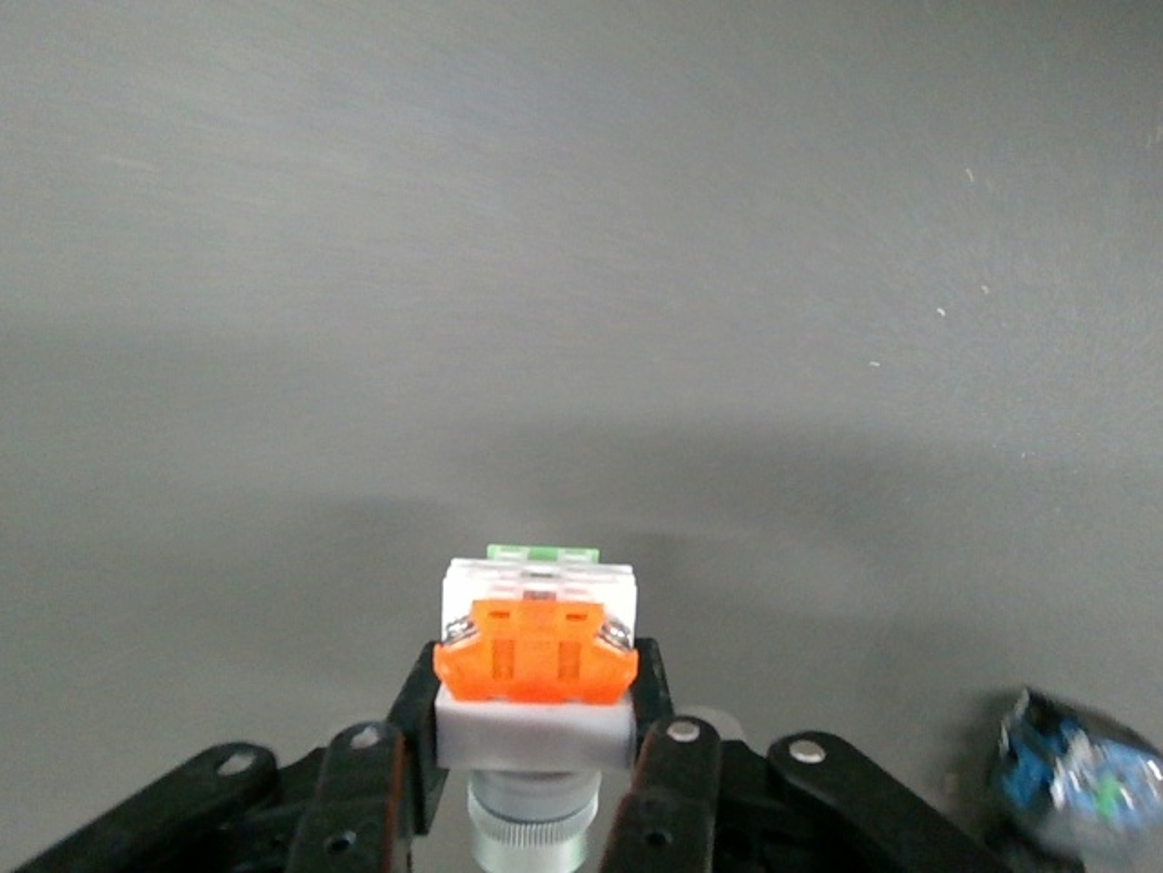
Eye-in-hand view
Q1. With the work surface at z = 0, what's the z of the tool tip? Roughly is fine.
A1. 6 cm

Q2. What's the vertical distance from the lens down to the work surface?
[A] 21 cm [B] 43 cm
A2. A

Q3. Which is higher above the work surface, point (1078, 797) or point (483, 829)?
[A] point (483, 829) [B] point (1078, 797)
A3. A

